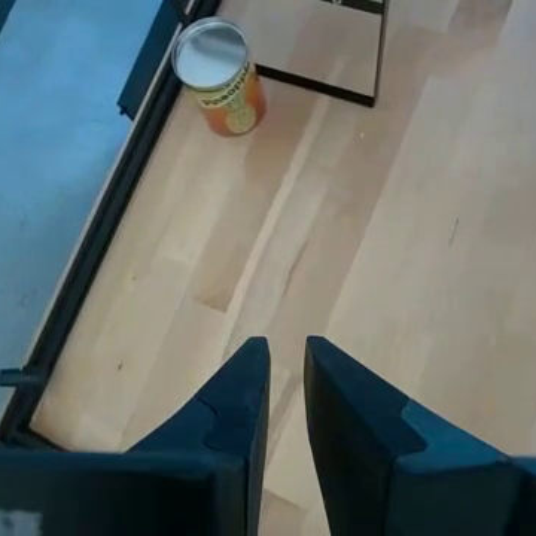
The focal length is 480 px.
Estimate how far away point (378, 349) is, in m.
0.438
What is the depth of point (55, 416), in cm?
49.3
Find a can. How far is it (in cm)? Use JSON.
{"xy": [215, 69], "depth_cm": 41.5}
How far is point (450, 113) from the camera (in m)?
0.460
